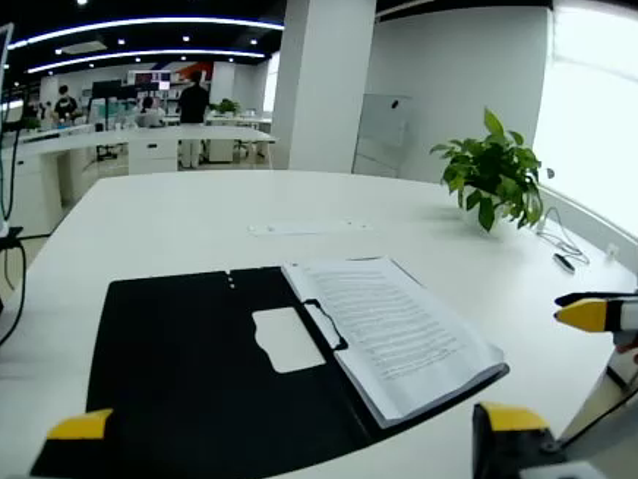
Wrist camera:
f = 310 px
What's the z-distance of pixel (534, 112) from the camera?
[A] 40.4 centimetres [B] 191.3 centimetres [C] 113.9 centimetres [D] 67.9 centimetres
B
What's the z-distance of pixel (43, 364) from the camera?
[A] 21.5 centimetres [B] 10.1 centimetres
A
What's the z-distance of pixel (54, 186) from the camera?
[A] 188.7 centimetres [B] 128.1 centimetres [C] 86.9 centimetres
A
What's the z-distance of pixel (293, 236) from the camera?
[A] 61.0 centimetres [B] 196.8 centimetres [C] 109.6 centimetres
A
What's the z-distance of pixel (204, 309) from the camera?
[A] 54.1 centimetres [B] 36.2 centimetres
B
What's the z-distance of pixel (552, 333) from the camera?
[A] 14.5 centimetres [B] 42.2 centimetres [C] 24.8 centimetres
B
